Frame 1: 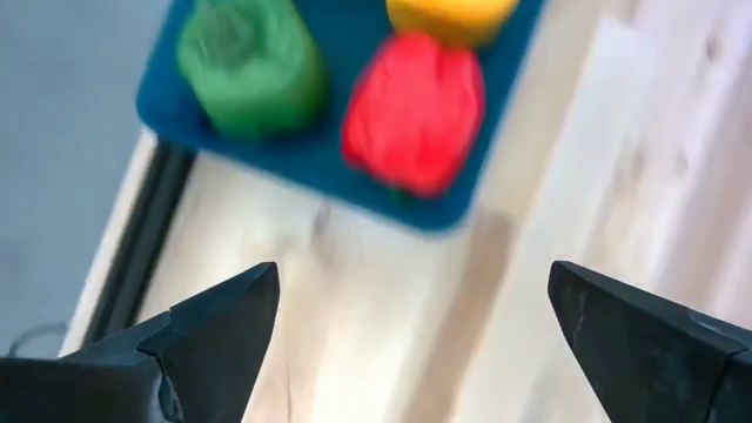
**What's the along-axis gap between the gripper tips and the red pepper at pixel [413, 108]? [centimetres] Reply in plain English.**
For the fingertips to be even with the red pepper at pixel [413, 108], the arm must advance 9.4 cm.

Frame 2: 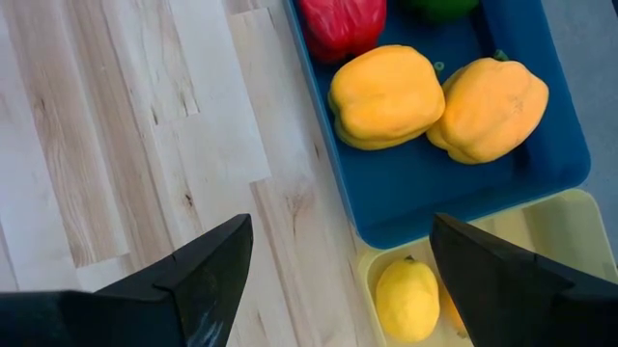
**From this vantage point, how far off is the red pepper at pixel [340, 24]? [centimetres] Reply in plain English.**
The range from the camera to the red pepper at pixel [340, 24] is 22.4 cm.

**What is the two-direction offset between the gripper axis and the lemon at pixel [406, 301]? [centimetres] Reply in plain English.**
You point straight at the lemon at pixel [406, 301] after moving 5.9 cm to the right and 11.5 cm down.

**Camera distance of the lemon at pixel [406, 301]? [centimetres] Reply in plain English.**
The photo places the lemon at pixel [406, 301] at a depth of 23.6 cm.

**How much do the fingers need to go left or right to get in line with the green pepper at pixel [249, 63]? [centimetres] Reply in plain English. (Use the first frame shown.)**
The TCP must translate sideways to align with the green pepper at pixel [249, 63], by 7.3 cm to the left.

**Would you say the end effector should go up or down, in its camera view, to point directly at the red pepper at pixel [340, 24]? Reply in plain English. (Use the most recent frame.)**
Going by the hand-eye camera, the hand must shift toward the red pepper at pixel [340, 24] up.

